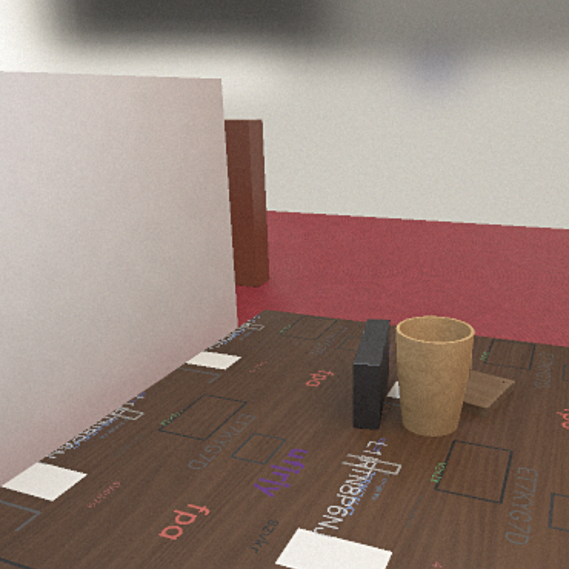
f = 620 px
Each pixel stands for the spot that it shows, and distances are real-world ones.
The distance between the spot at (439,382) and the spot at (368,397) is 9.3 centimeters.
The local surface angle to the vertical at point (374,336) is 90 deg.
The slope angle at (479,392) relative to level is 0 deg.
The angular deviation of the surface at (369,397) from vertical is 0 deg.
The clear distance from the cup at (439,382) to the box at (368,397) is 1.8 centimeters.
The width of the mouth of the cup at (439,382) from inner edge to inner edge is 8.7 centimeters.
